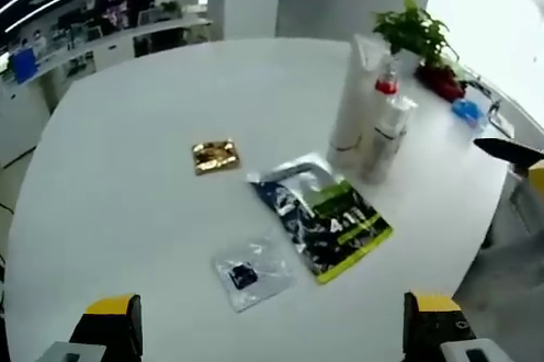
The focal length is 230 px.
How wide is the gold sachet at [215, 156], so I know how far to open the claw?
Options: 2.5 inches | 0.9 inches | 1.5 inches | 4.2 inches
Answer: 2.5 inches
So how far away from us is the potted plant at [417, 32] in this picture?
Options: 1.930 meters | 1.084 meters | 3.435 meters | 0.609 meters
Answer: 0.609 meters
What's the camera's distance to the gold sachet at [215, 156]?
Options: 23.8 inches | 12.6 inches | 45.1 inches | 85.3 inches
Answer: 12.6 inches
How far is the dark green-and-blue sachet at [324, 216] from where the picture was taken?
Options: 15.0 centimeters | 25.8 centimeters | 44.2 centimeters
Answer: 25.8 centimeters
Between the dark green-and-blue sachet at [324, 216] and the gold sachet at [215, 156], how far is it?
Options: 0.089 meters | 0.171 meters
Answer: 0.171 meters
